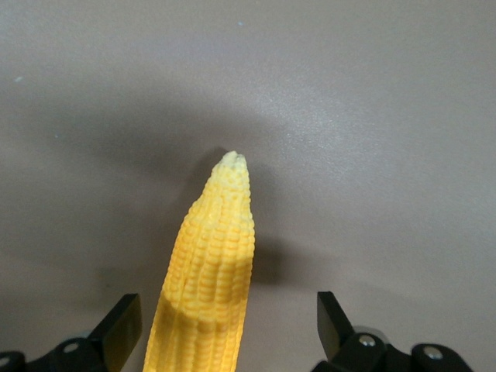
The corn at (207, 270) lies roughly 39 mm from the fingertips.
